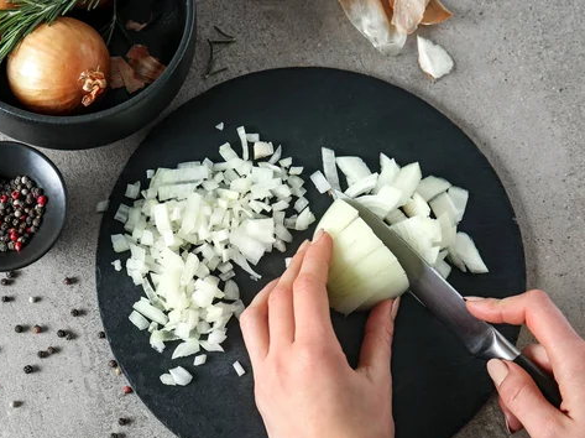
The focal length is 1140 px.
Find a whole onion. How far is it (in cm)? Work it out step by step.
Position in the image: (59, 67)
Edges: (12, 90), (104, 45)
Span in pixels = sqrt((104 - 12)^2 + (90 - 45)^2) = 102 px
True span: about 6.5 cm
Depth = focal length * true span / span in pixels = 1140 * 6.5 / 102 = 72.6 cm
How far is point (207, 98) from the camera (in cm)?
81.5
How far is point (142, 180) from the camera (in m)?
0.808
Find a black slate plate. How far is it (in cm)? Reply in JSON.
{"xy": [301, 135], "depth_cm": 81.3}
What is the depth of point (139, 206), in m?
0.801
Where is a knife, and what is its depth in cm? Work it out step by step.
Position in the image: (452, 306)
Edges: (333, 189), (558, 407)
Span in pixels = sqrt((558 - 333)^2 + (407 - 189)^2) = 313 px
True span: about 20.6 cm
Depth = focal length * true span / span in pixels = 1140 * 20.6 / 313 = 75.0 cm
